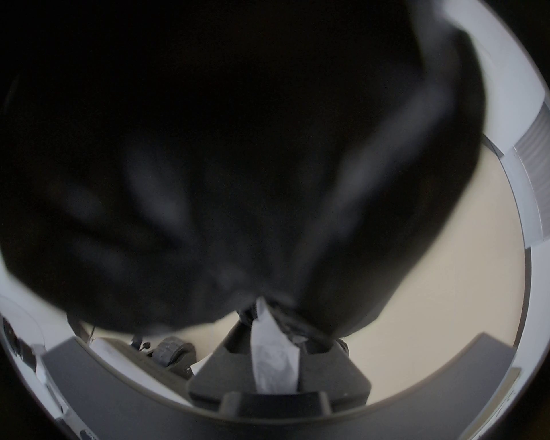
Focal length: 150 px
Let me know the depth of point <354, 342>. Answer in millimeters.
around 248 mm

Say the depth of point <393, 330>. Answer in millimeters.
around 232 mm

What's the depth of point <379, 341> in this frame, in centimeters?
around 23.7 cm

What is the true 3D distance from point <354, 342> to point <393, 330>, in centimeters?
around 9.8 cm

